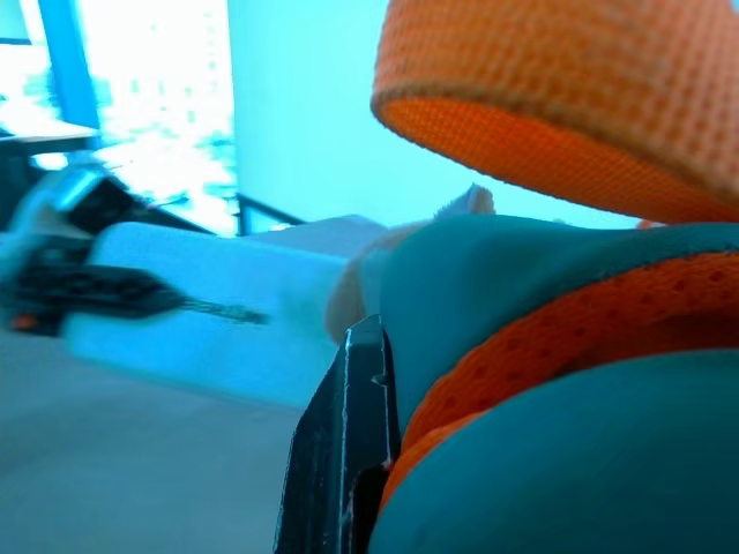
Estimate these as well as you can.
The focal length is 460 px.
1. Which is nearer in depth, the spot at (703, 425) or the spot at (546, 90)? Use a full sentence.
Between the spot at (703, 425) and the spot at (546, 90), the one closer to the camera is the spot at (703, 425).
2. The spot at (482, 82) is less than 10 centimetres from camera, true? (Y/N)
Y.
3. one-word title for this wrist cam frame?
Closeup
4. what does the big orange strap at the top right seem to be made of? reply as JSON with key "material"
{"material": "woven fabric webbing"}
5. distance camera the teal fabric at (554, 450)
(in cm) Tell me briefly.
The depth of the teal fabric at (554, 450) is 4.4 centimetres.
6. Which is closer to the camera if you compare the spot at (377, 331) and the spot at (475, 444)? Use a full sentence.
When the spot at (377, 331) and the spot at (475, 444) are compared by distance to the camera, the closer is the spot at (475, 444).
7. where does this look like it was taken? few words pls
indoors, near a bright window
